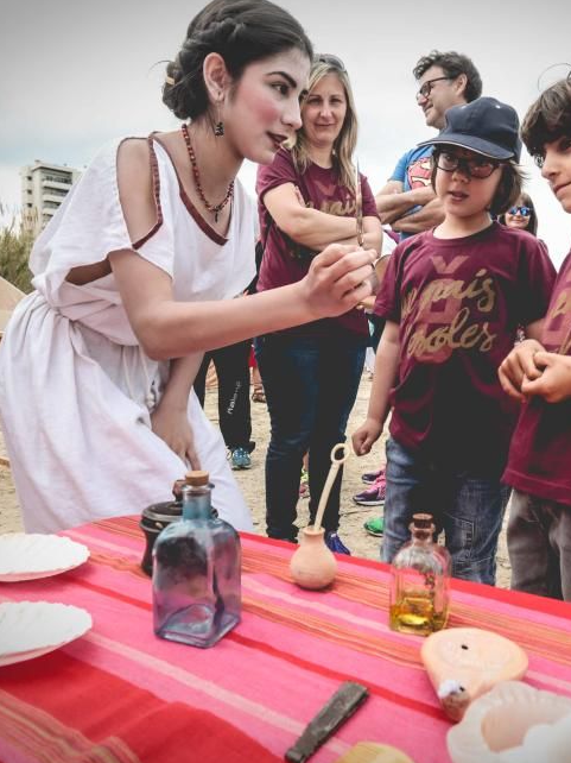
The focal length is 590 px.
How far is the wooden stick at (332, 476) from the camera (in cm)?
115.1
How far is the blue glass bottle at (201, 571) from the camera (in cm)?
89.6
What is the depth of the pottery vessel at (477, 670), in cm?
77.6
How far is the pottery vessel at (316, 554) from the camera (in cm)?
104.7
